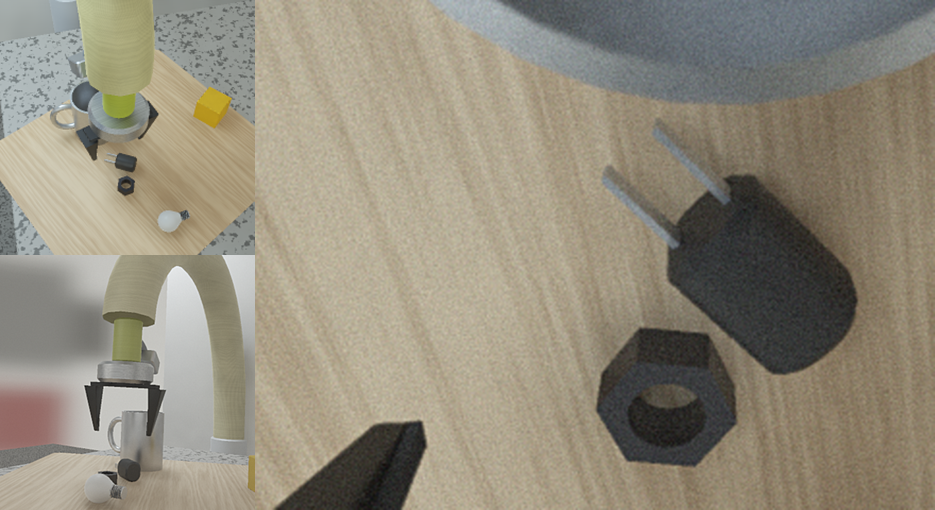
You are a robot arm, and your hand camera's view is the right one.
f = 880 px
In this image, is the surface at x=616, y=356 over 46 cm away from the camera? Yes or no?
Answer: no
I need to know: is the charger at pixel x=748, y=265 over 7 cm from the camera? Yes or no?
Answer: yes
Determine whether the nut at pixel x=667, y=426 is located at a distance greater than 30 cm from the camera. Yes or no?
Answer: no
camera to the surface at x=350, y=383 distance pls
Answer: 20.1 cm
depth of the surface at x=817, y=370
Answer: 18.8 cm
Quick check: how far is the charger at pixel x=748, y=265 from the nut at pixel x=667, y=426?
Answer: 5.6 cm
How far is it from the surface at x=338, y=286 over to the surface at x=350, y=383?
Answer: 2.5 cm
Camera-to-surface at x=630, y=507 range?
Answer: 21.0 cm
